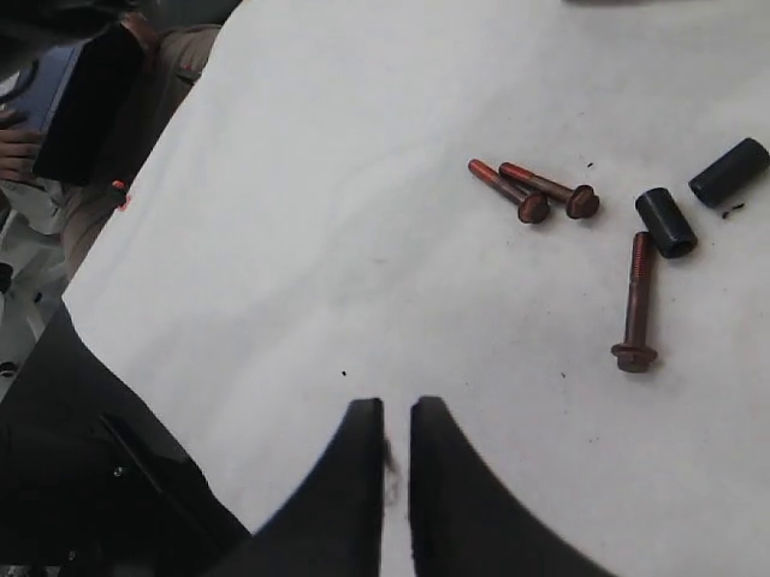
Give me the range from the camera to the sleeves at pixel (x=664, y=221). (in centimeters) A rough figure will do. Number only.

30

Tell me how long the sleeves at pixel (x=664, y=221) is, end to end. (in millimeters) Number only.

38

